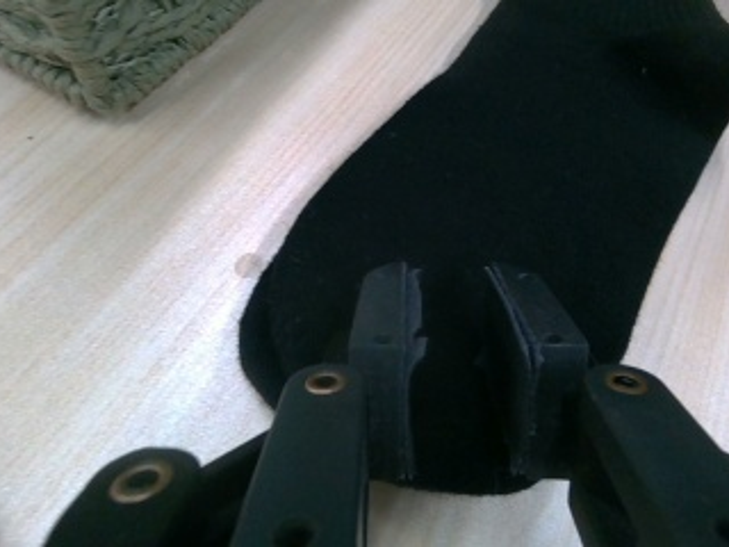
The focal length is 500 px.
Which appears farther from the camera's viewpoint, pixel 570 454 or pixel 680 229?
pixel 680 229

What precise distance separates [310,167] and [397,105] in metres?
0.03

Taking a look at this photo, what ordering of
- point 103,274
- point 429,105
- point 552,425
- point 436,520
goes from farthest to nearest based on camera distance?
1. point 429,105
2. point 103,274
3. point 436,520
4. point 552,425

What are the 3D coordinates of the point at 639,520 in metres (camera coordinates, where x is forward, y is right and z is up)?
(0.050, 0.029, -0.026)

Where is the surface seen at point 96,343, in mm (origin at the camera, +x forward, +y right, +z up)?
(106, -55, -14)

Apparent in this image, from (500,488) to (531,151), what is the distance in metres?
0.09

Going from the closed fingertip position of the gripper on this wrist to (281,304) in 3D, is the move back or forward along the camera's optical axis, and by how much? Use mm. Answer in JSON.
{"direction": "back", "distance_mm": 19}

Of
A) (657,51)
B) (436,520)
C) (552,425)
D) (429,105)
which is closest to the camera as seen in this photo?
(552,425)

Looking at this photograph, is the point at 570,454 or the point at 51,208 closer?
the point at 570,454

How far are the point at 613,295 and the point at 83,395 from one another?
11.4cm

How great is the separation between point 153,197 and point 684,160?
0.508 feet

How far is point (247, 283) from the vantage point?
11.4 cm

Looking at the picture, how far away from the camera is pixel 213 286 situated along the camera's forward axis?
11.4cm

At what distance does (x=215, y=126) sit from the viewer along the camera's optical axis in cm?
13.4

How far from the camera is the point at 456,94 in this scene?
0.461 ft

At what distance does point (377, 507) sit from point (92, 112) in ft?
0.38

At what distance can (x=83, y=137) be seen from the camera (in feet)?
0.42

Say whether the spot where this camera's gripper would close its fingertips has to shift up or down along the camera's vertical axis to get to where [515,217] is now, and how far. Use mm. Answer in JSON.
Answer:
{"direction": "up", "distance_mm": 21}

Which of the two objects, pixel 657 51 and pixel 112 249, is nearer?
pixel 112 249

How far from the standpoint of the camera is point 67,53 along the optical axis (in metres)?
0.11

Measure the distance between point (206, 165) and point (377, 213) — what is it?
1.99 inches

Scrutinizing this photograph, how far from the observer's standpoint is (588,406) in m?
0.06

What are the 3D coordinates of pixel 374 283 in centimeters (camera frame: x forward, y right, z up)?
(8.9, 0.2, -0.2)

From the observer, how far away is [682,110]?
0.518 ft

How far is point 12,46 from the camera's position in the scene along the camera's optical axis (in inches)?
4.79

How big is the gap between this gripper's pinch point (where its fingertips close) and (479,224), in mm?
20

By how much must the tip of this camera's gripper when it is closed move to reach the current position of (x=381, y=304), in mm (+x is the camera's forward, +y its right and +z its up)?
(-29, -15, 2)
